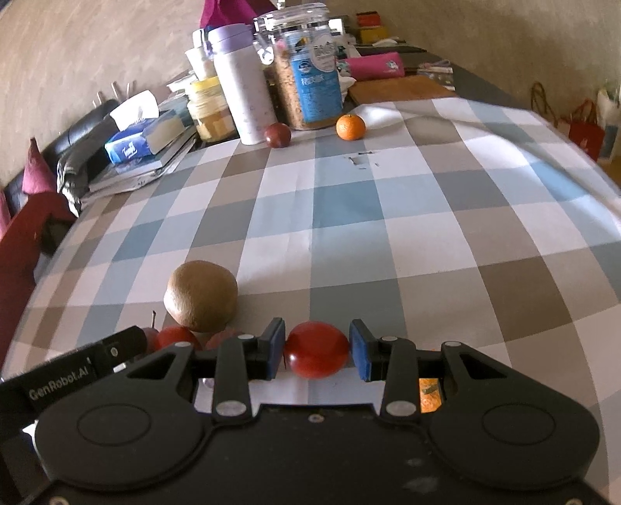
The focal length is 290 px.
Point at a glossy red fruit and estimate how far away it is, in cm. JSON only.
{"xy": [317, 349], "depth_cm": 12.4}
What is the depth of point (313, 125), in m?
0.390
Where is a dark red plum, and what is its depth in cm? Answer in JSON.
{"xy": [278, 135], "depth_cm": 35.9}
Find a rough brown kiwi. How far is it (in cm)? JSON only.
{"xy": [202, 296], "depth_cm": 17.6}
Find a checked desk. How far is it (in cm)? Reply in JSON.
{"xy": [349, 218], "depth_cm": 25.3}
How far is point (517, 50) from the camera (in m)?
1.004
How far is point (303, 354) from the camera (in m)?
0.124
